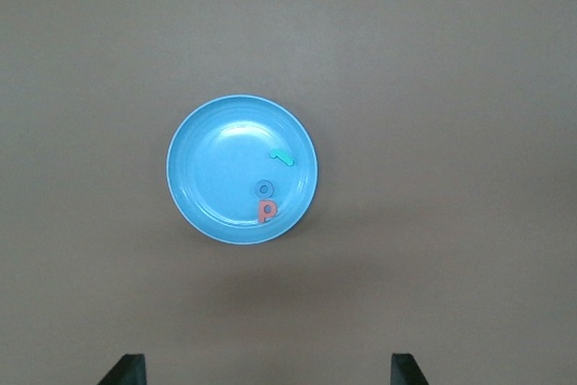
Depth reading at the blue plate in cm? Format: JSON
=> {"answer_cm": 56.3}
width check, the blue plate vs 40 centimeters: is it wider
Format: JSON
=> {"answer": false}
